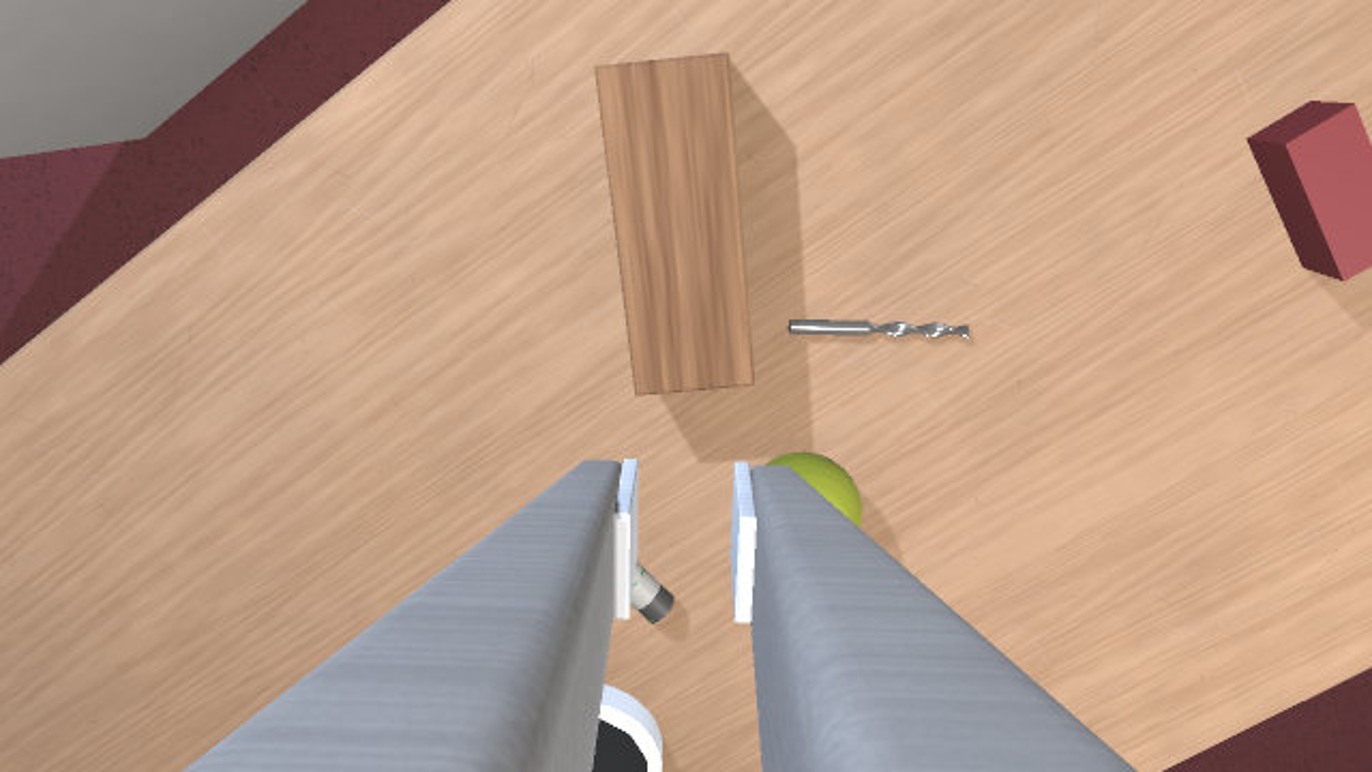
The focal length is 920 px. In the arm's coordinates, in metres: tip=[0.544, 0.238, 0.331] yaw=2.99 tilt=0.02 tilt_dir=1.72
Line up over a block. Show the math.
Block: pixel (678, 221)
Spot straight below the gripper: (689, 231)
Gap right in the picture ~ -0.005 m
Gap up in the picture ~ 0.003 m
Picture right, in the arm's axes = (cos(yaw), sin(yaw)) = (cos(2.99), sin(2.99)) = (-0.989, 0.151)
Picture up, in the arm's axes = (-sin(yaw), cos(yaw)) = (-0.151, -0.989)
Move = gap right * picture right + gap up * picture up = -0.005 * (-0.989, 0.151) + 0.003 * (-0.151, -0.989) = (0.004, -0.004) m
Goal = tip + move = (0.544, 0.238) + (0.004, -0.004) = (0.548, 0.234) m
Distance to move = sqrt(0.004**2 + (-0.004)**2) = 0.006 m
Lined up to begin with (within 0.02 m)? 0.006 < 0.02, so yes
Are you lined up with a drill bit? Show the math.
Drill bit: pixel (871, 329)
Spot straight below the gripper: (689, 231)
Gap right in the picture ~ 0.088 m
Gap up in the picture ~ -0.051 m
Picture right, in the arm's axes = (cos(yaw), sin(yaw)) = (cos(2.99), sin(2.99)) = (-0.989, 0.151)
Picture up, in the arm's axes = (-sin(yaw), cos(yaw)) = (-0.151, -0.989)
Move = gap right * picture right + gap up * picture up = 0.088 * (-0.989, 0.151) + (-0.051) * (-0.151, -0.989) = (-0.079, 0.064) m
Goal = tip + move = (0.544, 0.238) + (-0.079, 0.064) = (0.465, 0.302) m
Distance to move = sqrt((-0.079)**2 + 0.064**2) = 0.102 m
Lined up (within 0.02 m)? 0.102 >= 0.02, so no
